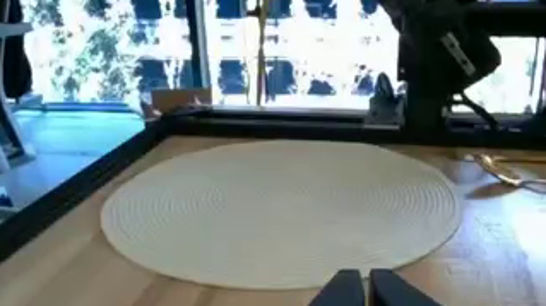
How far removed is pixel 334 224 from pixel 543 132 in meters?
0.35

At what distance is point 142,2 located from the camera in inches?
104.43

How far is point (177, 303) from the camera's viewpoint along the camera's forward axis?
40.9 cm

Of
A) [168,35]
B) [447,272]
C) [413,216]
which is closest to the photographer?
[447,272]

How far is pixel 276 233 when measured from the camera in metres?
0.50

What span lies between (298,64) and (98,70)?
1.02 metres

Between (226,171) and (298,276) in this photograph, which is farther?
(226,171)

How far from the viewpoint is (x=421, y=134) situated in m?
0.71

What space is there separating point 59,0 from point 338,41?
1348 mm

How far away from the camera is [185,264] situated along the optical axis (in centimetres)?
45.9

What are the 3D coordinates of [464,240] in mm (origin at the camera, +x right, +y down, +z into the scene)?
(167, 76, 468)

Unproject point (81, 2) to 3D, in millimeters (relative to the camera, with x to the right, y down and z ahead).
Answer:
(-893, -700, 2734)

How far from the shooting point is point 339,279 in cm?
9.6

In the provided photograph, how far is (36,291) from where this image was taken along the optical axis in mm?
437

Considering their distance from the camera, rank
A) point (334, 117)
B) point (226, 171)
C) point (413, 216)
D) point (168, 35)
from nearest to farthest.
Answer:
point (413, 216) < point (226, 171) < point (334, 117) < point (168, 35)

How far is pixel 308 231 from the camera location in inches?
19.52

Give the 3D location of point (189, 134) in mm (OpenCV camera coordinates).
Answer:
(-117, -25, 803)

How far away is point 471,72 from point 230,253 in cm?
31.3

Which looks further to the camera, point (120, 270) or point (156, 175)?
point (156, 175)

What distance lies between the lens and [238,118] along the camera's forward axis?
32.39 inches

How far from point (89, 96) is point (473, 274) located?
2.75 meters

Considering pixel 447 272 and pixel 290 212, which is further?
pixel 290 212

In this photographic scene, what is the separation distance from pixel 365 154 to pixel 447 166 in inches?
3.95
